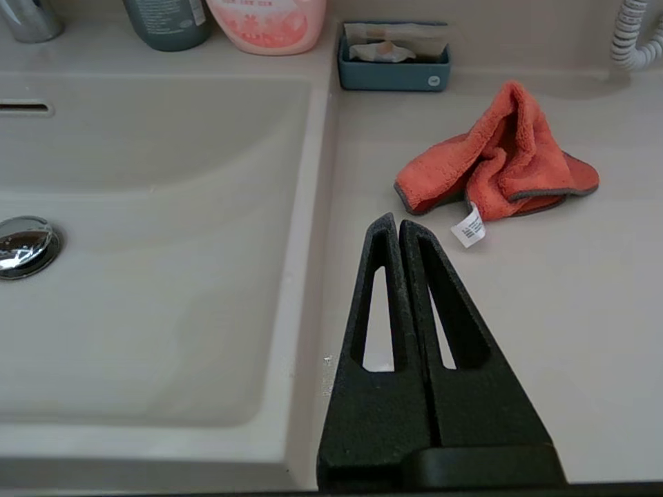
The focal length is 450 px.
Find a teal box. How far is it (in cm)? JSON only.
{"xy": [409, 76], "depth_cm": 42.2}
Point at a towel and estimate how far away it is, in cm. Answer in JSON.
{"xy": [501, 163], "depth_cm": 34.1}
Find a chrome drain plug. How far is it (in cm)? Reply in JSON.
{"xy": [18, 247], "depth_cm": 40.8}
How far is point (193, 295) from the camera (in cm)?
36.9
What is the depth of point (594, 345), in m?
0.293
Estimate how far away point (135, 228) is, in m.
0.427
